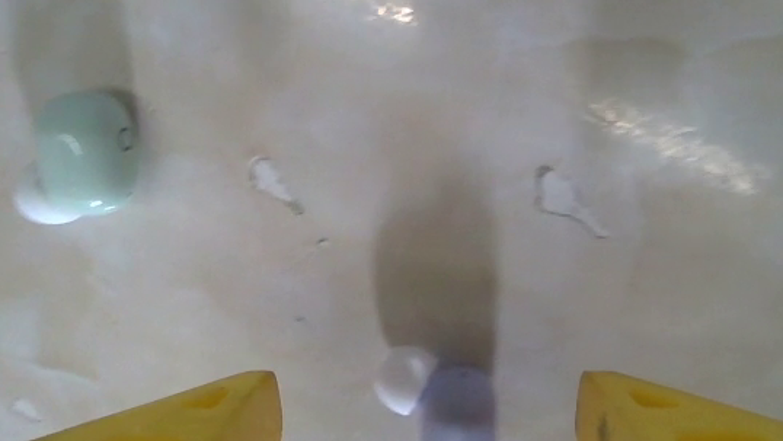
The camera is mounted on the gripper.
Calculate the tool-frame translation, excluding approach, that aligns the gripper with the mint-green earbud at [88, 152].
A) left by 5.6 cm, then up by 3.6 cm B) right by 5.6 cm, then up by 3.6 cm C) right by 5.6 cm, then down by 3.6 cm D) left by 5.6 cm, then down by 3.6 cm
A
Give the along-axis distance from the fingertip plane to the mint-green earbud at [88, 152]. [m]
0.018 m
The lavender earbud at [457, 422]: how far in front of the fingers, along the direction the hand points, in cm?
0.5 cm
